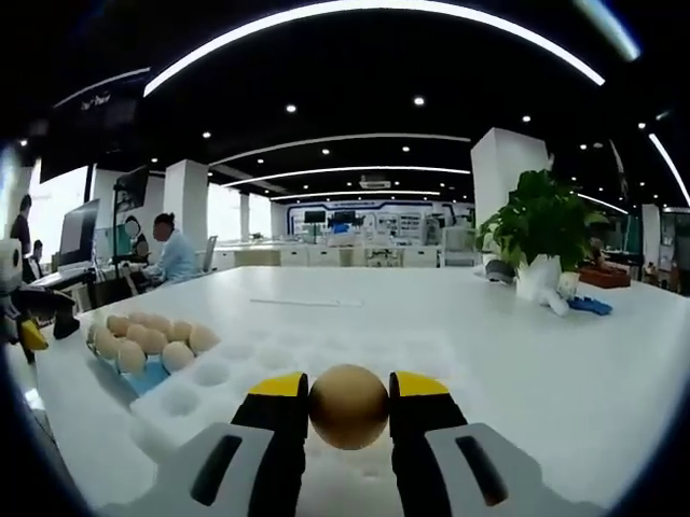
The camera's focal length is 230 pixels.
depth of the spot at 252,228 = 5.75 metres
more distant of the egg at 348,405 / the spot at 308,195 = the spot at 308,195
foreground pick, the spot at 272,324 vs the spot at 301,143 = the spot at 272,324
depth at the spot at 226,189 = 5.31 metres
